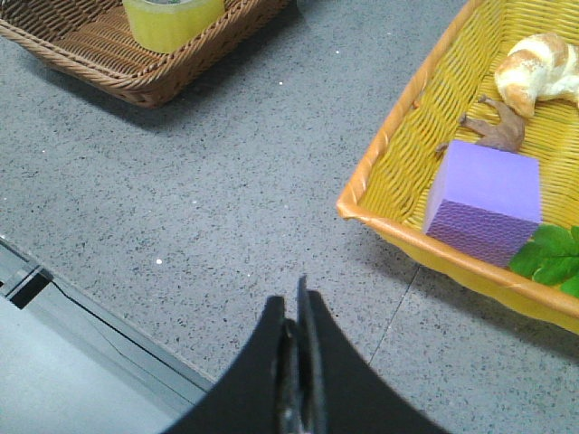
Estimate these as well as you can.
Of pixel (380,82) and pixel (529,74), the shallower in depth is pixel (529,74).
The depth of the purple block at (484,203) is 11.2 inches.
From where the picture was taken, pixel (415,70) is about 19.5 inches away.
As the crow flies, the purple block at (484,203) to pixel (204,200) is 8.9 inches.
